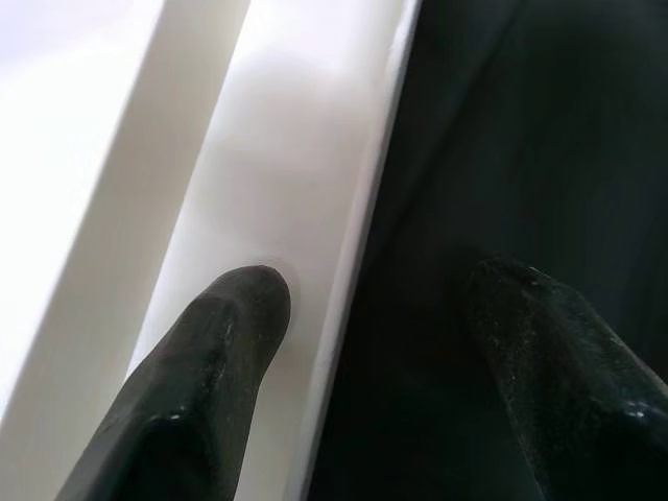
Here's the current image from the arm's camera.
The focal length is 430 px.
- From this vantage point, how far off is the spot at pixel (460, 91)? (in millimeters) A rough figure will do.
= 107
- Is the spot at pixel (222, 365) nearer to the point the photo was taken from than the spot at pixel (288, 152)? (yes/no)
= yes
- Range to the spot at pixel (97, 262)? (in millimeters) A rough figure will do.
= 102
- Please tell me the depth of the spot at pixel (230, 68) as seen from the camera. (in millimeters) A rough figure will do.
= 132
- Assess if the spot at pixel (269, 26) is at a larger distance from the camera than the spot at pixel (241, 424). (yes/no)
= yes
- Based on this photo, what's the distance between the spot at pixel (97, 262) and the spot at pixel (222, 365)? (in millimeters) A rough figure will do.
= 59
